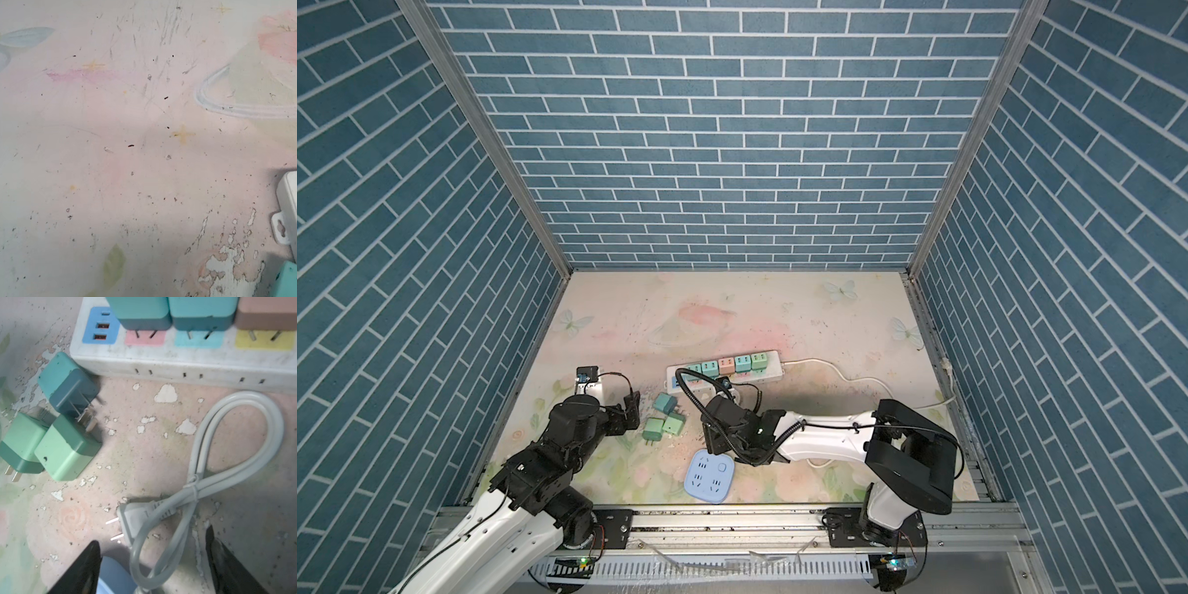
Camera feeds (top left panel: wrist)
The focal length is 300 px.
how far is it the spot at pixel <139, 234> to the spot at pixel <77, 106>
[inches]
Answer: 6.2
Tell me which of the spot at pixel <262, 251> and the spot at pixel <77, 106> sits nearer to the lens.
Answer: spot at pixel <262, 251>
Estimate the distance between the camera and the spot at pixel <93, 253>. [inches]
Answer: 10.0
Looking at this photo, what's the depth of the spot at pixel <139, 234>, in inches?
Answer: 10.2
